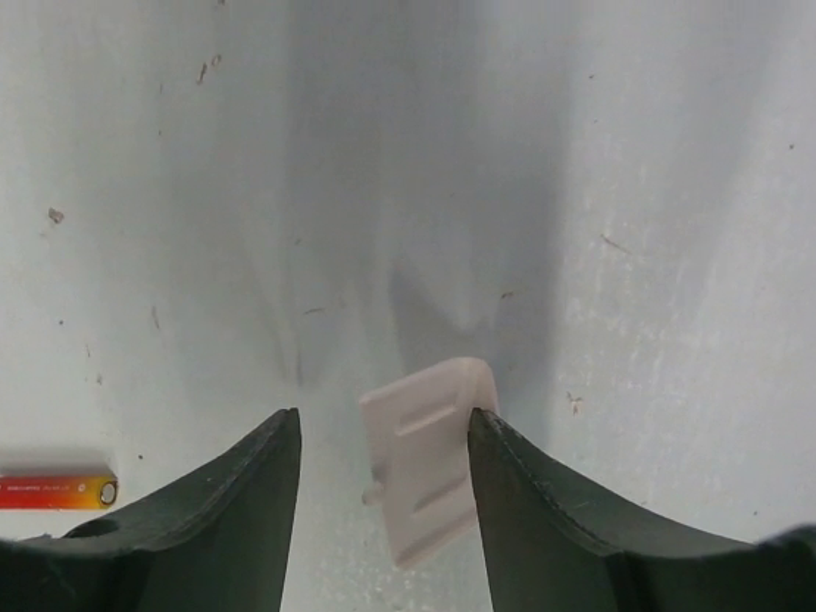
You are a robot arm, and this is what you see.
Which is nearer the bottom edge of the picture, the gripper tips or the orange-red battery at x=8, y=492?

the orange-red battery at x=8, y=492

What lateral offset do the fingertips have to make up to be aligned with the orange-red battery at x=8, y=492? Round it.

left by 5 in

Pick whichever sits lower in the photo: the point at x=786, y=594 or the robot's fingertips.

the point at x=786, y=594

